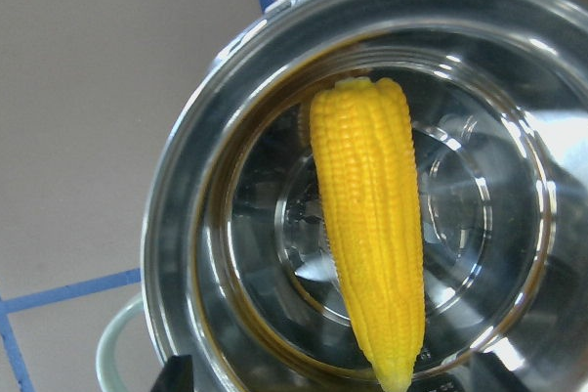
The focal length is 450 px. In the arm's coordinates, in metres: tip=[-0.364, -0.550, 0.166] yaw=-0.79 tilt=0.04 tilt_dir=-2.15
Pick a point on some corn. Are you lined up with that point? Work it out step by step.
Corn: at (360, 125)
Where the gripper would land: (310, 262)
Offset right in the image ≈ 0.022 m
Offset up in the image ≈ 0.084 m
Image right, in the arm's axes = (cos(yaw), sin(yaw)) = (cos(-0.79), sin(-0.79)) = (0.704, -0.710)
Image up, in the arm's axes = (-sin(yaw), cos(yaw)) = (0.710, 0.704)
Move = offset right · image right + offset up · image up = 0.022 · (0.704, -0.710) + 0.084 · (0.710, 0.704) = (0.075, 0.044) m
Target = tip + move = (-0.364, -0.550) + (0.075, 0.044) = (-0.289, -0.506) m
Length of the move = √(0.075² + 0.044²) = 0.087 m
Lined up (within 0.02 m)? 0.087 ≥ 0.02, so no
